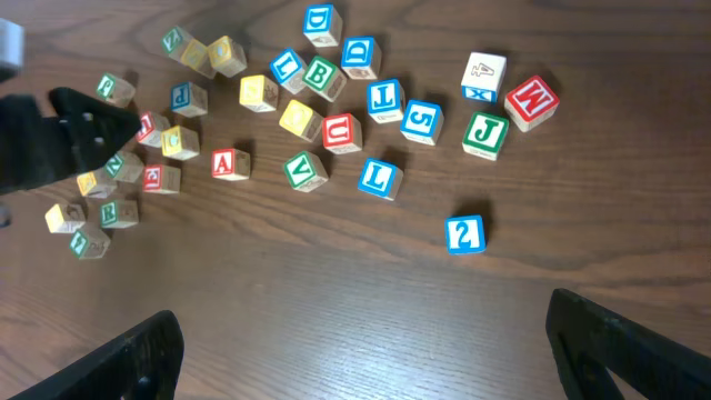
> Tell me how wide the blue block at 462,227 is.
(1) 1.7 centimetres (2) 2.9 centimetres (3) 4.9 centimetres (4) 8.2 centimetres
2
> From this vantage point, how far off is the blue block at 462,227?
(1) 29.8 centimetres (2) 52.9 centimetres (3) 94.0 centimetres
1
